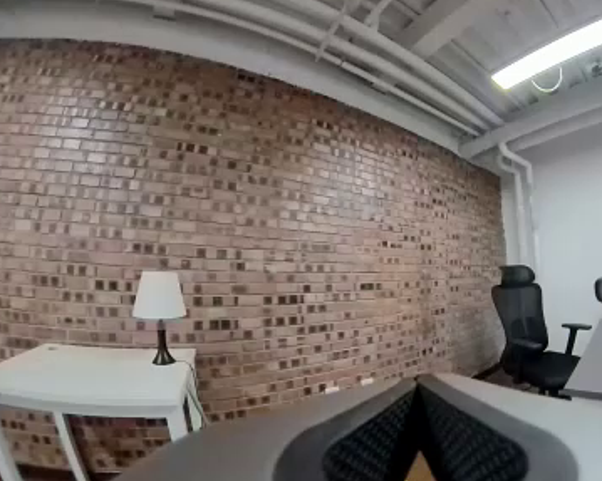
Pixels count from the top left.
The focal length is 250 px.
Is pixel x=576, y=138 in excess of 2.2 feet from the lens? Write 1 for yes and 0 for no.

1

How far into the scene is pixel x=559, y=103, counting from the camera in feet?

4 feet

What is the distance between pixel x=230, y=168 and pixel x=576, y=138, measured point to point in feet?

10 feet

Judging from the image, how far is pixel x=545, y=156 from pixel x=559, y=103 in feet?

2 feet

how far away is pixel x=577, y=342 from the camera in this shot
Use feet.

4 feet

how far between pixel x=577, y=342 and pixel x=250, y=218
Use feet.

10 feet

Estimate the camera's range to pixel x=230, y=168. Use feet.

5 feet

